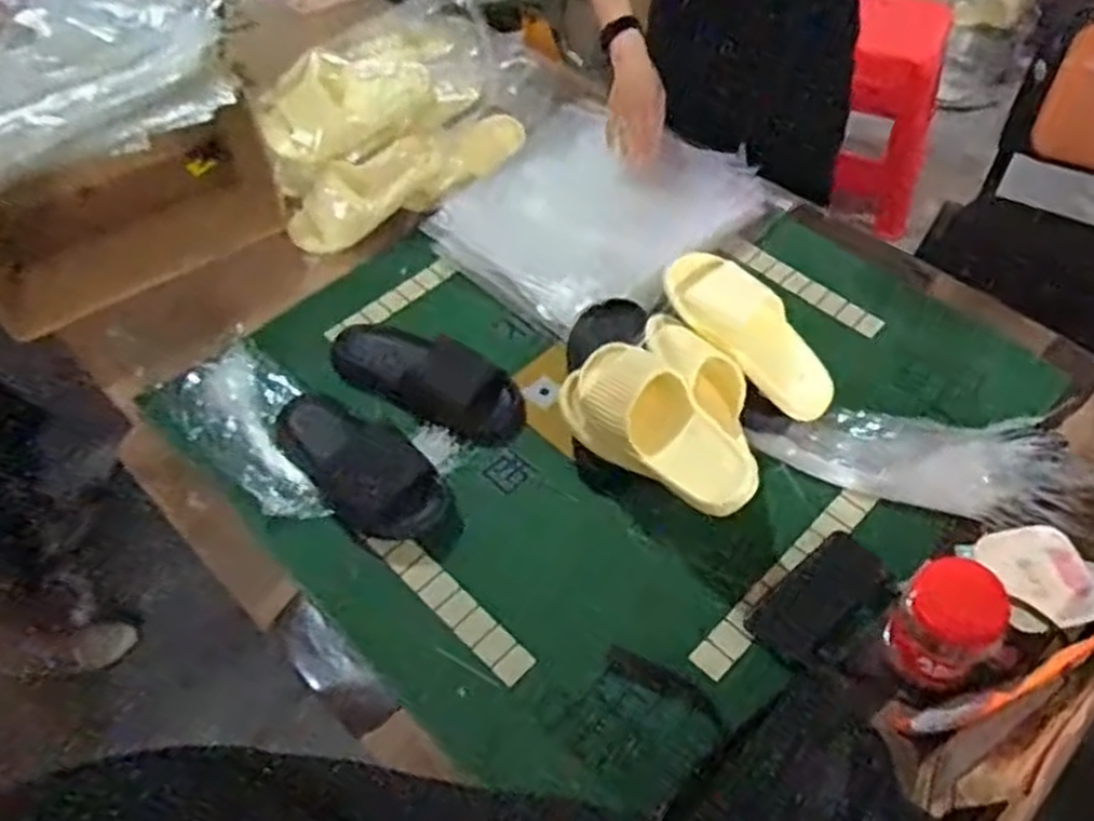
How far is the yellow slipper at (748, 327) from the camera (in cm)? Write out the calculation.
Opposite edges: (673, 261), (830, 405)
True size across the line of sight ≈ 25.9 cm
Size in pixels = √((830 - 673)² + (405 - 261)²) = 213 px
Focal length ≈ 860 px
Depth = focal length · true size / size in pixels = 860 · 25.9 / 213 = 104.6 cm
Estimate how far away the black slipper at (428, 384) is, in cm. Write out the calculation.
Opposite edges: (341, 331), (526, 424)
True size across the line of sight ≈ 26.6 cm
Size in pixels = √((526 - 341)² + (424 - 331)²) = 207 px
Depth = focal length · true size / size in pixels = 860 · 26.6 / 207 = 110.5 cm
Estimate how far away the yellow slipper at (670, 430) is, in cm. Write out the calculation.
Opposite edges: (567, 374), (759, 480)
True size across the line of sight ≈ 23.9 cm
Size in pixels = √((759 - 567)² + (480 - 374)²) = 219 px
Depth = focal length · true size / size in pixels = 860 · 23.9 / 219 = 93.9 cm
